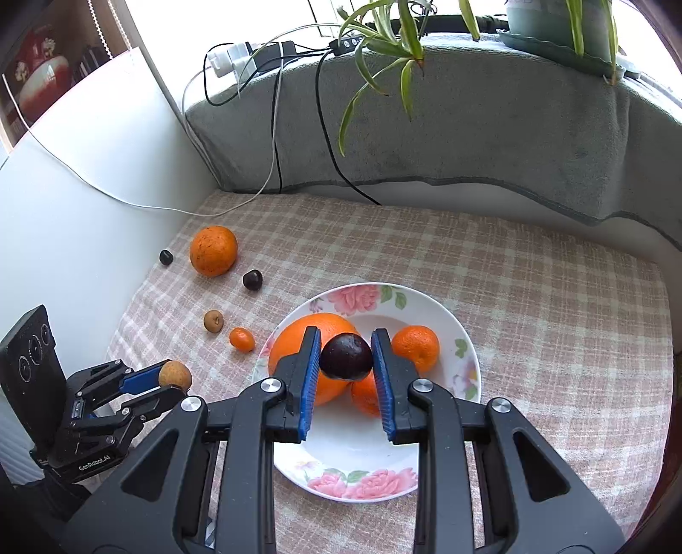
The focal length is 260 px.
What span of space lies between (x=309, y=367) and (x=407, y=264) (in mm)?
200

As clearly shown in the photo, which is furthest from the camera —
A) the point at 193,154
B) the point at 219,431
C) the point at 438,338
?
the point at 193,154

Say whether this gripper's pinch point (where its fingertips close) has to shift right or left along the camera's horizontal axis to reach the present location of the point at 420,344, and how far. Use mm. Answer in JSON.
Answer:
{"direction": "right", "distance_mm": 53}

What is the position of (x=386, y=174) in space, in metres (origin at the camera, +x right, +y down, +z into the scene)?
(0.056, -0.121, 0.314)

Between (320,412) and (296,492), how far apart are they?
7.9cm

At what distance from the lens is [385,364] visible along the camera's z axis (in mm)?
93

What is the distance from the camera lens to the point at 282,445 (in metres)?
0.165

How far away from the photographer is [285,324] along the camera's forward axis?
22.7cm

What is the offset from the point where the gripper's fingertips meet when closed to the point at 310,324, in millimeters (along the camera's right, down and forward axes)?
(-24, 2, 53)

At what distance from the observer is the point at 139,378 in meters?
0.149

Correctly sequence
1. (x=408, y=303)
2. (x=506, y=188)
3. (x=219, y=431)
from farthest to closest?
1. (x=506, y=188)
2. (x=408, y=303)
3. (x=219, y=431)

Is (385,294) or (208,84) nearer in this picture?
(385,294)

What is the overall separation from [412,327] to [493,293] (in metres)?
0.103

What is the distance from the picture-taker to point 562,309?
18.5 centimetres

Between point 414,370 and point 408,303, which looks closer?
point 414,370

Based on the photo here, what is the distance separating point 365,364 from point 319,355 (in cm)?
2.1

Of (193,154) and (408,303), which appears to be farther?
(193,154)

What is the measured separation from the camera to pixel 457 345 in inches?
6.97

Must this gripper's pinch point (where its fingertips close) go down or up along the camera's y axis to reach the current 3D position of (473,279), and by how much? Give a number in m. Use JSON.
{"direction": "up", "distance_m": 0.027}

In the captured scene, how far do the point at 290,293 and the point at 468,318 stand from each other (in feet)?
0.618

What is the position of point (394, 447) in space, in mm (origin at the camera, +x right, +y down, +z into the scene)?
(38, 131, 159)

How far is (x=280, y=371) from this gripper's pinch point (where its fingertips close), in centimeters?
4.8

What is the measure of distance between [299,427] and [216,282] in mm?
319

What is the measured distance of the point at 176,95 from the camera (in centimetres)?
35.0

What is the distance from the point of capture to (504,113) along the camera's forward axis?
0.177 m

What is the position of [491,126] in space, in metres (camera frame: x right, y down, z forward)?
(0.145, -0.139, 0.197)

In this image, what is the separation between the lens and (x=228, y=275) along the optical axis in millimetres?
339
